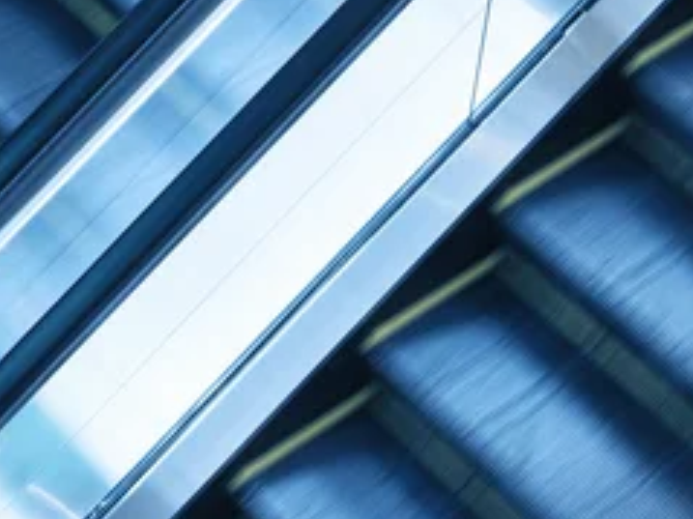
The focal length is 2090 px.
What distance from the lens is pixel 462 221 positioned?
13.7 ft

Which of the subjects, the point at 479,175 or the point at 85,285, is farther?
the point at 479,175

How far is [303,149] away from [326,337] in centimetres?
41

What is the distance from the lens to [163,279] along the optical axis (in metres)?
3.72

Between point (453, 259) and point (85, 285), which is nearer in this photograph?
point (85, 285)

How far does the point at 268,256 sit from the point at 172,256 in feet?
0.93

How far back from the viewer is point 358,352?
4.19m

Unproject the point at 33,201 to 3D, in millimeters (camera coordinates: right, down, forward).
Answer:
(-560, -103, 3722)

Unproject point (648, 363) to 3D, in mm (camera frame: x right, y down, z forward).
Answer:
(566, 195, 4009)

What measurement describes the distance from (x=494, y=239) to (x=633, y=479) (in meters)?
0.62

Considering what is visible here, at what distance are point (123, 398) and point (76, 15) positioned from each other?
1.55m

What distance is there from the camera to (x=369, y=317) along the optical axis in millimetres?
4135

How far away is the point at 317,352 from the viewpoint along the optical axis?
161 inches

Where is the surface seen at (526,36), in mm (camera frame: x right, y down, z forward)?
(356, -443, 4170)

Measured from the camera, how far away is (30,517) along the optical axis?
380cm

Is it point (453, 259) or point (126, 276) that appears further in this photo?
point (453, 259)

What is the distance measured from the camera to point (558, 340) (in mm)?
4181

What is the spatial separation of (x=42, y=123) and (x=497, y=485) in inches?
43.0

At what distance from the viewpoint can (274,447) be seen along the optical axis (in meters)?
4.23

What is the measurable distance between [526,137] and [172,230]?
0.91 m

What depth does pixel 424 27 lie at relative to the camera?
3.95 meters
